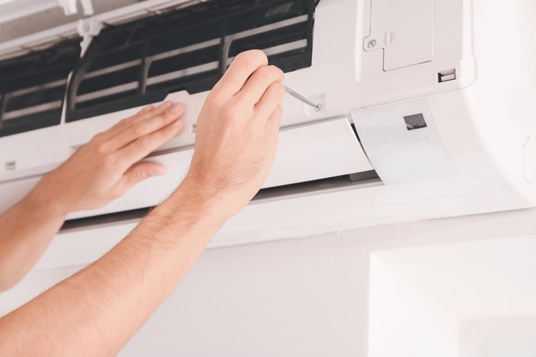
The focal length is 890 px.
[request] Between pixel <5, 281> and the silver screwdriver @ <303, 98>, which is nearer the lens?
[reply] silver screwdriver @ <303, 98>
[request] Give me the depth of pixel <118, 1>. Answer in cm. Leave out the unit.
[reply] 83.5
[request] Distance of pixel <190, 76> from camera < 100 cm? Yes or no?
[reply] yes
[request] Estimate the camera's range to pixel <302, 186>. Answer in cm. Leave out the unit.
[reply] 74.2
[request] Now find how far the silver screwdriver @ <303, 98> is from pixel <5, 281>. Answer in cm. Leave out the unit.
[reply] 35.2
